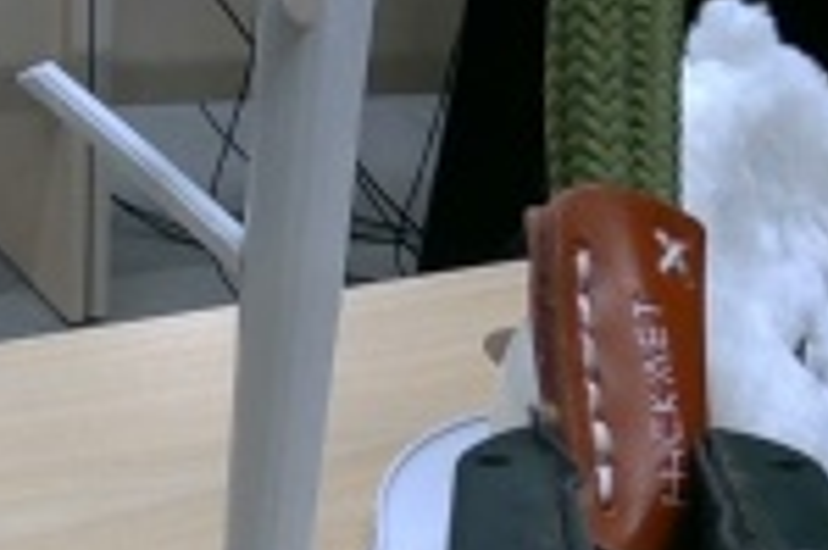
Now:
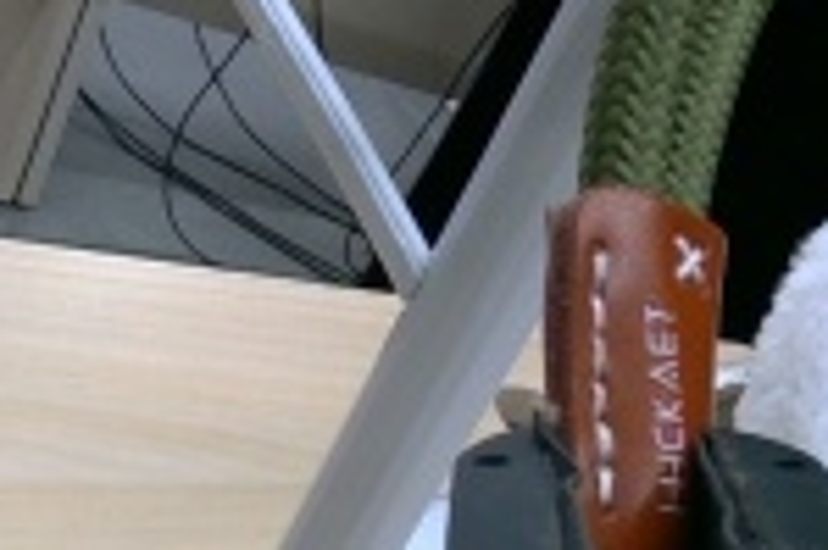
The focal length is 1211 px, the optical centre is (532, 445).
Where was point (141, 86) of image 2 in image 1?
hidden
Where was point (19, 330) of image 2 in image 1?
[45, 408]
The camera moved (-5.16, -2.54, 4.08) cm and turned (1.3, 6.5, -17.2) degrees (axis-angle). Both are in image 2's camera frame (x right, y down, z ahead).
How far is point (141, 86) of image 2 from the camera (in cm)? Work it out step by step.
In image 1: hidden, so can't triangulate
Depth by eye ≈ 195.2 cm
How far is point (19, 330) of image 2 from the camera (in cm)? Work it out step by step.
In image 1: (45, 408)
Lens distortion: small
Without the rotation = (45, 408) rotated by (-1.3, -6.5, 17.2) degrees = (-89, 263)
Disparity in x = -89 − 19 = -108 px
Pixels from centre = -89 − 532 = -621 px
Depth = (focal length × move right − pixels from centre × move ahead) ÷ disparity = (1211 × (-5.16) − (-621) × 4.08) ÷ (-108) = (-6248.76 − (-2533.68)) ÷ (-108) = -3715.08 ÷ (-108) = 34.4 cm
